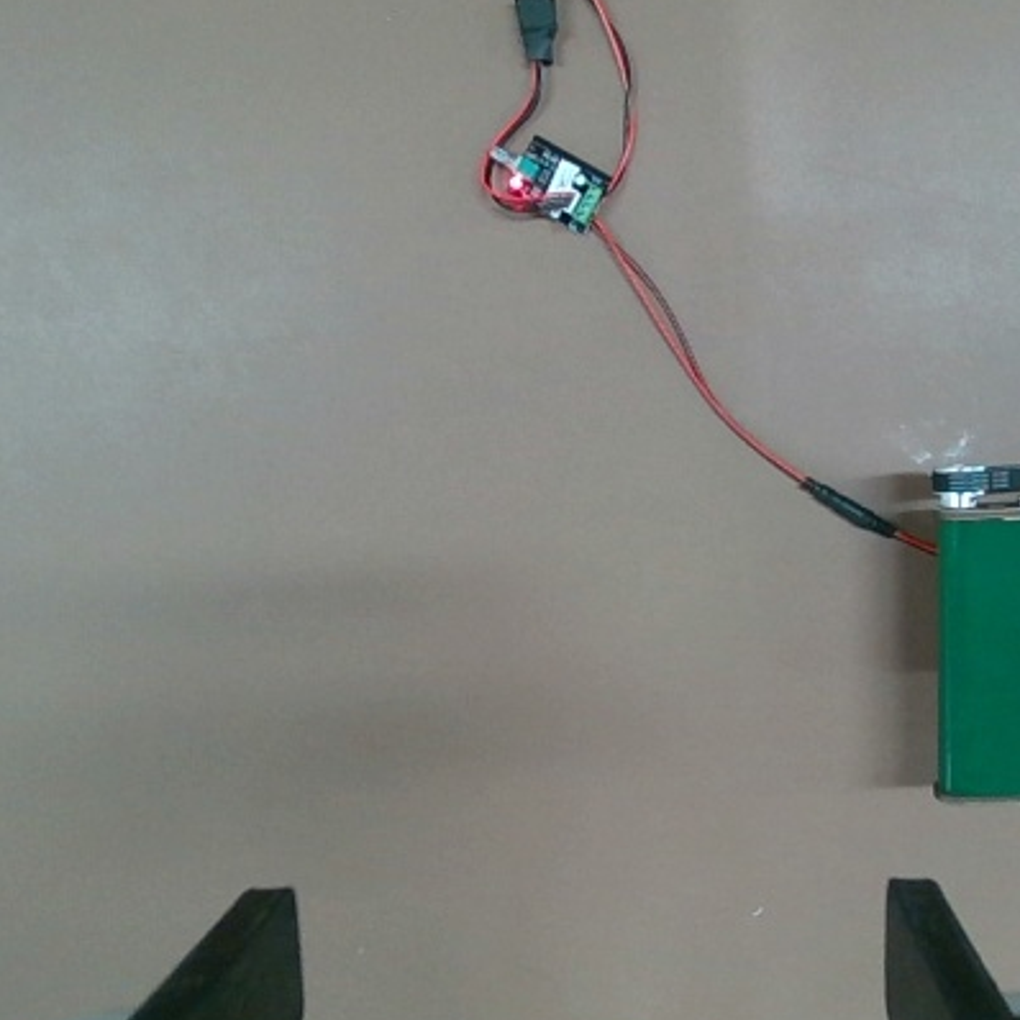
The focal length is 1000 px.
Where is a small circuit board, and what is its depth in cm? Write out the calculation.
Location: (570, 188)
Opposite edges: (513, 160), (598, 207)
Apparent size = √((598 - 513)² + (207 - 160)²) = 97 px
True size ≈ 5.3 cm
Distance = focal length × true size / apparent size = 1000 × 5.3 / 97 = 54.6 cm
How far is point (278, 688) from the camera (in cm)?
60.2
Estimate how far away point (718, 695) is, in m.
0.595
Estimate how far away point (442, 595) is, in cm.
59.1
